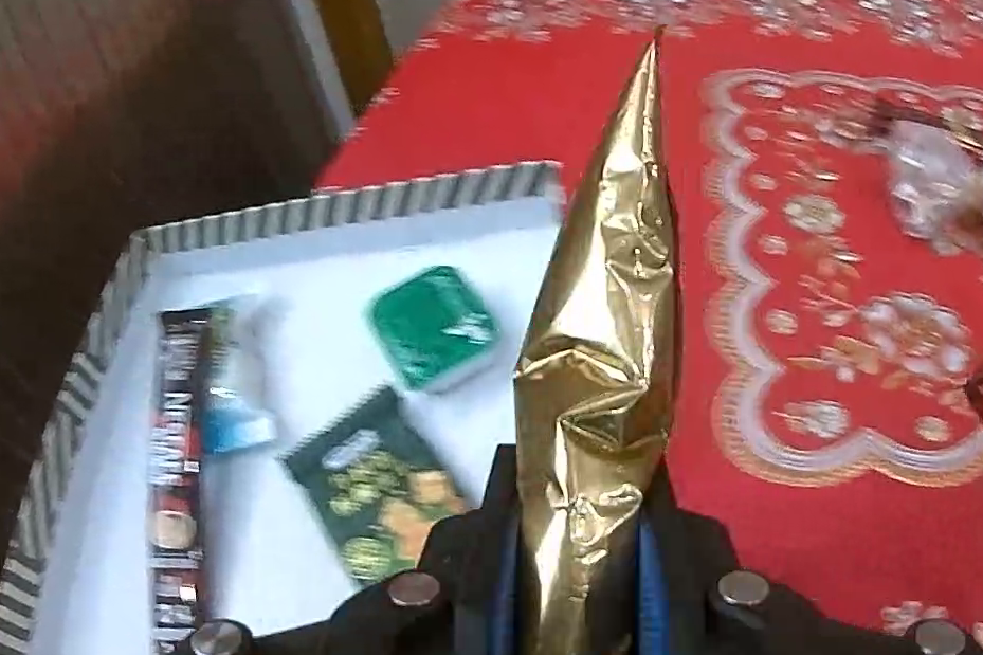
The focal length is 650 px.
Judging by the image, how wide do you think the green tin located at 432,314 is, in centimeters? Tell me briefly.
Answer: The green tin located at 432,314 is roughly 4.3cm across.
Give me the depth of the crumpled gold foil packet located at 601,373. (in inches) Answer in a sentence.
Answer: The crumpled gold foil packet located at 601,373 appears at a camera distance of 4.2in.
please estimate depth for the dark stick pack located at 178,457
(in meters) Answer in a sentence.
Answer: The distance between the lens and the dark stick pack located at 178,457 is 0.206m.
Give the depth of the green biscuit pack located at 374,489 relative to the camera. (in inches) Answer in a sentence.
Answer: Looking through the camera, the green biscuit pack located at 374,489 is about 8.2in away.
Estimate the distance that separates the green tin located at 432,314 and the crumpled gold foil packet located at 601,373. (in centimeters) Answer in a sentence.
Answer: Going straight from the green tin located at 432,314 to the crumpled gold foil packet located at 601,373 covers 15.5cm.
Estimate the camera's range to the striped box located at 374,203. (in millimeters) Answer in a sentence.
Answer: Measured from the camera, the striped box located at 374,203 is 283mm away.
